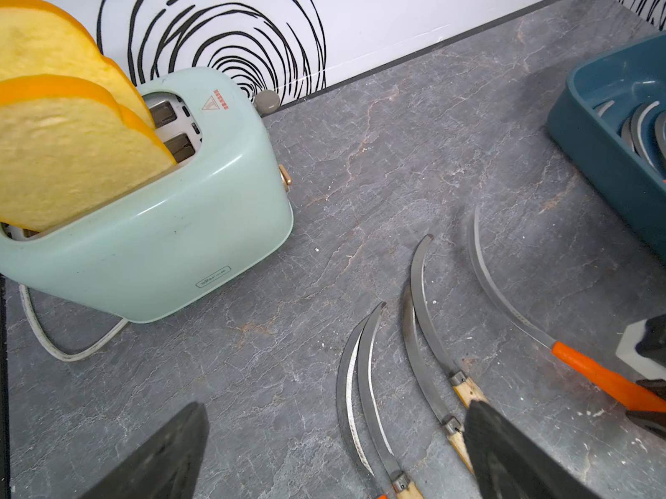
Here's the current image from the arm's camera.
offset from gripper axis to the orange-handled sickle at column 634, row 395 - 28.3 cm right and 14.5 cm down.
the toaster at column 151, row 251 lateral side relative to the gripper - Left.
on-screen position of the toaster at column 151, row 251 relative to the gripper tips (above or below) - Above.
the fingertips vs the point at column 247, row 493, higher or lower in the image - Higher.
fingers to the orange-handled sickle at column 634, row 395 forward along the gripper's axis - 11.7 cm.
